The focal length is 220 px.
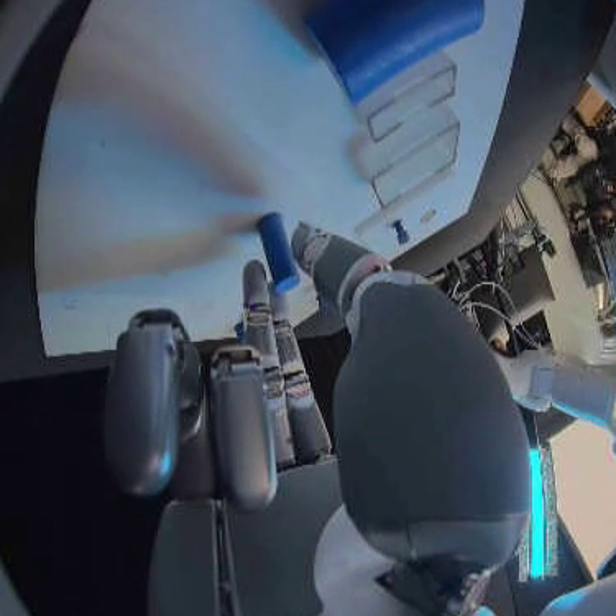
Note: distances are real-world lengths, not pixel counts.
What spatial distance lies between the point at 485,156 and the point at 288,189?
8.39 inches

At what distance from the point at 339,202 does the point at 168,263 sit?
13.3 cm

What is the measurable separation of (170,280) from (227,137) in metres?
0.10

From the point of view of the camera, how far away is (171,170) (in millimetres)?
91

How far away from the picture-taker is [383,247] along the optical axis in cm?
26.9

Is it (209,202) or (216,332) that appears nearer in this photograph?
(209,202)

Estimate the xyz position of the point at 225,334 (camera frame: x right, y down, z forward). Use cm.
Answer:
(-11.8, 2.8, 30.6)

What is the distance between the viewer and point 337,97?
0.307ft

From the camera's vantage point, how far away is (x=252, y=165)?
0.11 metres

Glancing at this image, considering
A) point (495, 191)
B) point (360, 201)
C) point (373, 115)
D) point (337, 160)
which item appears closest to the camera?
point (373, 115)

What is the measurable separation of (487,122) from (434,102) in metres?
0.09

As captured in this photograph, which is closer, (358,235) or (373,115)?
(373,115)

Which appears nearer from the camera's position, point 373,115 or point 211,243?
point 373,115

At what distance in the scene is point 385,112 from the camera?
9.6 centimetres

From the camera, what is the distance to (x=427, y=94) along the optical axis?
8.8 centimetres

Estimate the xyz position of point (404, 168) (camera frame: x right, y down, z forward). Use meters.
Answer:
(0.063, -0.078, 0.131)

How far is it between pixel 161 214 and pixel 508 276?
1734 mm

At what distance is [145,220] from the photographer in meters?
0.10

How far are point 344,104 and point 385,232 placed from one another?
0.504ft

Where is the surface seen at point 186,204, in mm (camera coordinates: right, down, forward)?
(-69, -47, 112)

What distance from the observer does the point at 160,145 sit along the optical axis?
0.08 meters

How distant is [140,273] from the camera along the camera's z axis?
0.13 m

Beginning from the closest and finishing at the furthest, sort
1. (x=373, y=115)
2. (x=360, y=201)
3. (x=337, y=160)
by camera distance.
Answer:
(x=373, y=115) < (x=337, y=160) < (x=360, y=201)
